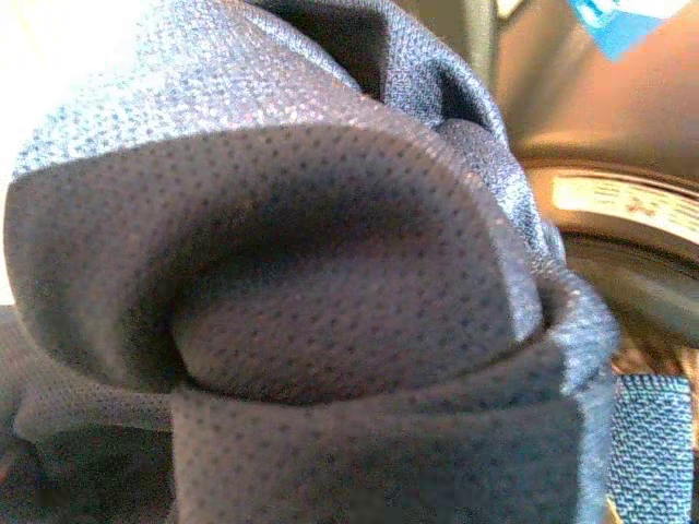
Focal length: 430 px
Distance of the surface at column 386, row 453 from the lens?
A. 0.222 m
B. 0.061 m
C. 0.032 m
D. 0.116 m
B
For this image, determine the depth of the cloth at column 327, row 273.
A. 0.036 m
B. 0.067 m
B
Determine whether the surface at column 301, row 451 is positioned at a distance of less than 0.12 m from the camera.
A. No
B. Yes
B
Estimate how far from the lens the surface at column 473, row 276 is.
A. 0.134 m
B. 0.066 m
B
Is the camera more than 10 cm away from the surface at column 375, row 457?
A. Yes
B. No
B
